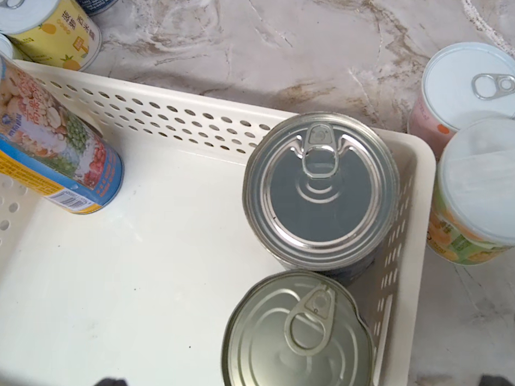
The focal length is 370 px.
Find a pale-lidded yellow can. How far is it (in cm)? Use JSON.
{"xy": [30, 8], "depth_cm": 33.3}
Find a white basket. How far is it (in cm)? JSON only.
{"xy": [63, 301], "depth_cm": 30.2}
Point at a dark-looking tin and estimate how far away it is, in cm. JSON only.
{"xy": [296, 347], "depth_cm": 17.7}
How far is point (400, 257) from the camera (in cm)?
21.8
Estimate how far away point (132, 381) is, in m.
0.278
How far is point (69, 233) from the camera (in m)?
0.321
